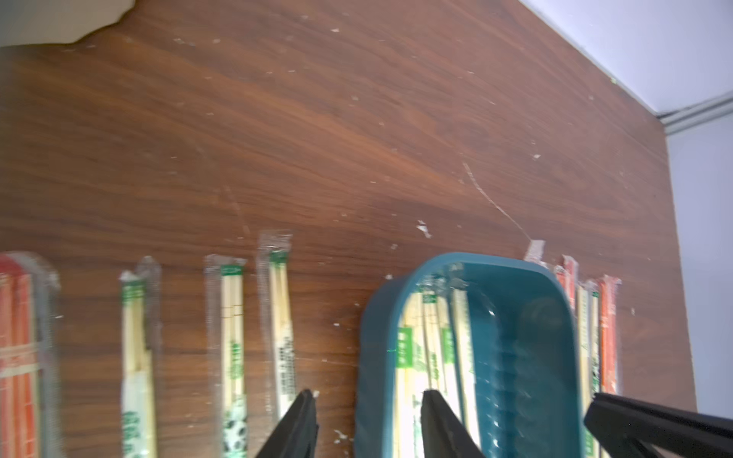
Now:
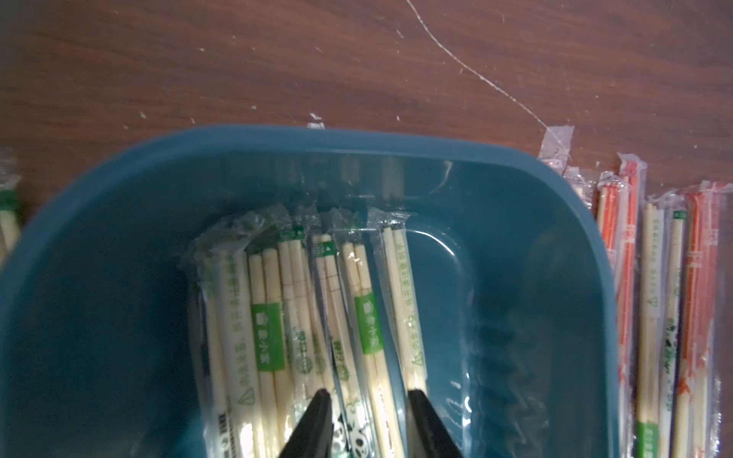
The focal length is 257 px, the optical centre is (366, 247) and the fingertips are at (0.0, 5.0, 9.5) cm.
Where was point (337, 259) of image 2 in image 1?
[435, 305]
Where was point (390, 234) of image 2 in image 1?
[458, 293]
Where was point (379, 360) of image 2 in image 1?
[452, 368]
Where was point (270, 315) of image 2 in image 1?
[407, 334]
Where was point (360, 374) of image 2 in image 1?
[444, 376]
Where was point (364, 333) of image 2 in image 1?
[445, 350]
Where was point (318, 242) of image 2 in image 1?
[427, 294]
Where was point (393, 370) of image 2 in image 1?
[458, 375]
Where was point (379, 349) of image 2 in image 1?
[452, 361]
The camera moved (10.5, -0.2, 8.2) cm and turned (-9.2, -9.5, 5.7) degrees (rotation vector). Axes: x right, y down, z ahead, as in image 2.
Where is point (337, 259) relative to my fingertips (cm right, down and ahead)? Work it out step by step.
In image 1: (435, 305)
Lens distortion: small
Without the rotation = (435, 305) rotated by (9.2, 9.5, -5.7) degrees = (485, 255)
Parallax in x = 485 − 337 = 148 px
Pixels from centre = 485 − 366 = 119 px
Depth = (focal length × move right − pixels from centre × move ahead) ÷ parallax = (257 × 10.5 − 119 × 8.2) ÷ 148 = (2698.5 − 975.8) ÷ 148 = 1722.7 ÷ 148 = 11.6 cm
Right of the camera = (x − centre x) × depth ÷ focal length = (337 − 366) × 11.6 ÷ 257 = -1.3 cm
Down from the camera = (y − centre y) × depth ÷ focal length = (259 − 247) × 11.6 ÷ 257 = 0.5 cm
Offset = (right, down, depth) − fingertips = (-1.3, 0.5, 11.6) − (0.0, 5.0, 9.5) = (-1.3, -4.5, 2.1) cm
Between the fingers? no
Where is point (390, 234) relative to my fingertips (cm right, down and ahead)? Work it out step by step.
In image 1: (458, 293)
Lens distortion: small
Without the rotation = (458, 293) rotated by (9.2, 9.5, -5.7) degrees = (510, 241)
Parallax in x = 510 − 390 = 120 px
Pixels from centre = 510 − 366 = 144 px
Depth = (focal length × move right − pixels from centre × move ahead) ÷ parallax = (257 × 10.5 − 144 × 8.2) ÷ 120 = (2698.5 − 1180.8) ÷ 120 = 1517.7 ÷ 120 = 12.6 cm
Right of the camera = (x − centre x) × depth ÷ focal length = (390 − 366) × 12.6 ÷ 257 = 1.2 cm
Down from the camera = (y − centre y) × depth ÷ focal length = (234 − 247) × 12.6 ÷ 257 = -0.6 cm
Offset = (right, down, depth) − fingertips = (1.2, -0.6, 12.6) − (0.0, 5.0, 9.5) = (1.2, -5.6, 3.1) cm
Between the fingers? no
